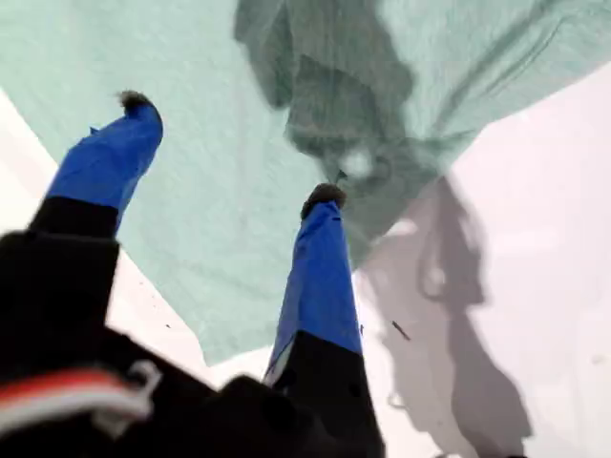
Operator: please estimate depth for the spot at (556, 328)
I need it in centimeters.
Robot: It's about 25.1 cm away.
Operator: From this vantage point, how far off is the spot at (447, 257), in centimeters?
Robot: About 25.0 cm.
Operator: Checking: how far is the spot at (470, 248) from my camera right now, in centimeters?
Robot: It's about 24.2 cm away.
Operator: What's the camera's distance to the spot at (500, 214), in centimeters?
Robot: 22.6 cm or so.
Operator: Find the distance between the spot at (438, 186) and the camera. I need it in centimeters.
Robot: It's 22.7 cm away.
